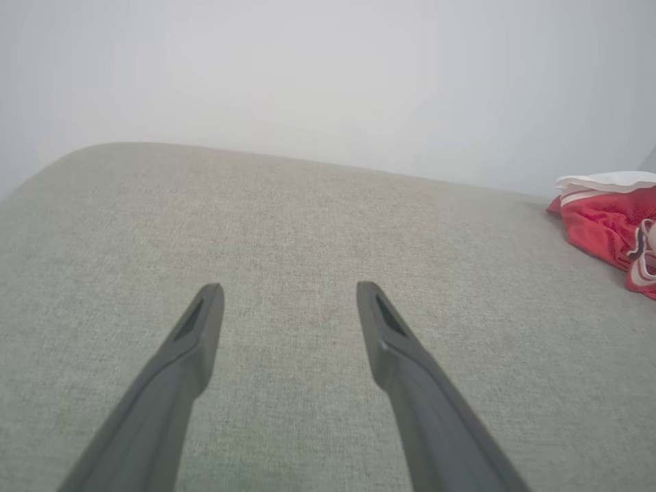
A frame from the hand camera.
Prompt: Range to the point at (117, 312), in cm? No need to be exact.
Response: 22 centimeters.

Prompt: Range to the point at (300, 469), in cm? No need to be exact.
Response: 17 centimeters.

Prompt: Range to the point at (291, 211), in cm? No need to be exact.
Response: 33 centimeters.

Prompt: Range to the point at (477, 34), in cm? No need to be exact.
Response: 49 centimeters.

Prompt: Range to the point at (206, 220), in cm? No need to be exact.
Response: 30 centimeters.

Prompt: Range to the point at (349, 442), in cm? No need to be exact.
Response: 19 centimeters.

